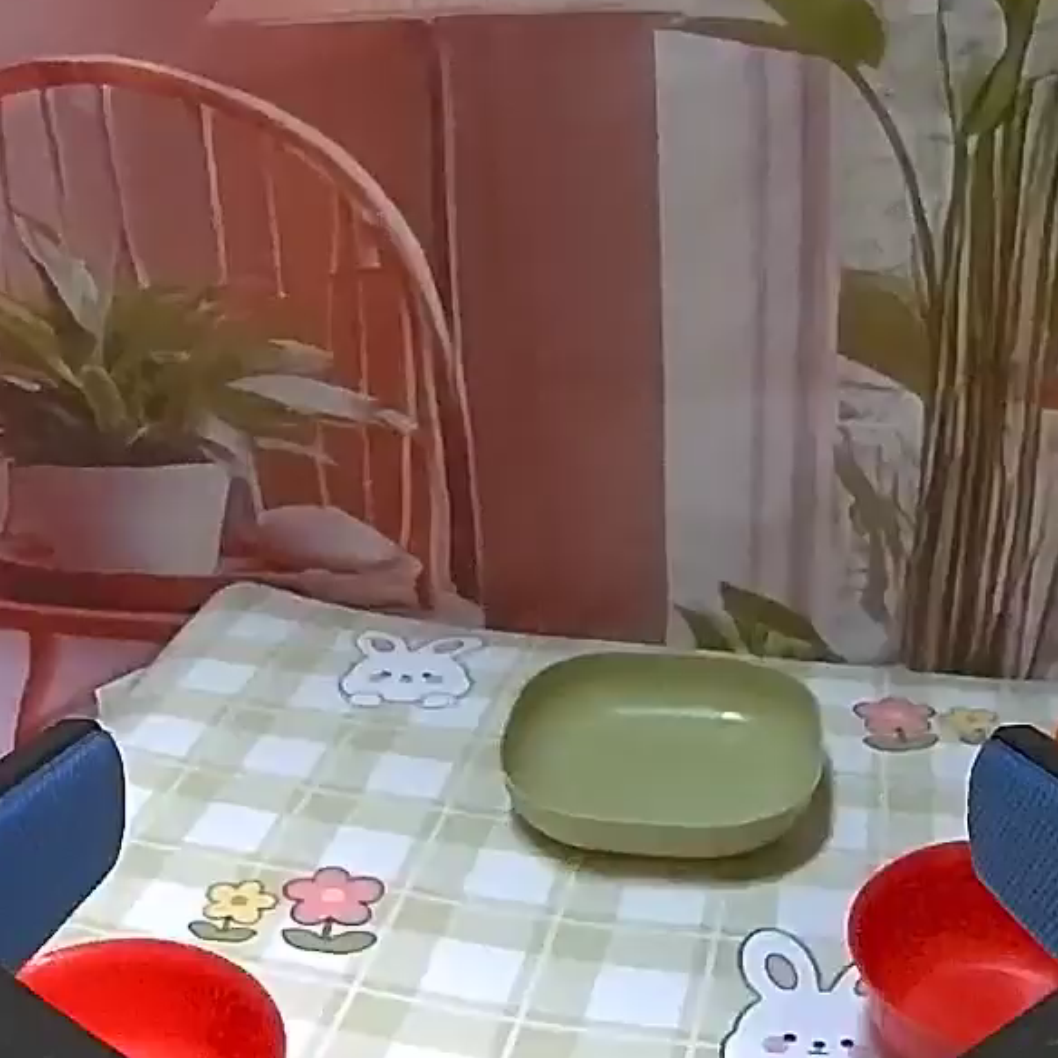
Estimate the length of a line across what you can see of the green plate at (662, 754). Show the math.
Actual size ≈ 15.2 cm
Opposite edges: (500, 752), (828, 761)
Apparent size = √((828 − 500)² + (761 − 752)²) = 328 px
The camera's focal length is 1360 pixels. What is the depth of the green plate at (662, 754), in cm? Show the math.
Distance from the camera = focal length × actual size / apparent size = 1360 × 15.2 / 328 = 63.0 cm
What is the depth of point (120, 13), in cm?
66.3
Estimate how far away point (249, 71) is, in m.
0.672
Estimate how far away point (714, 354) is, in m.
0.719
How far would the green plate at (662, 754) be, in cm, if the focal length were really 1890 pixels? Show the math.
Distance from the camera = focal length × actual size / apparent size = 1890 × 15.2 / 328 = 87.6 cm
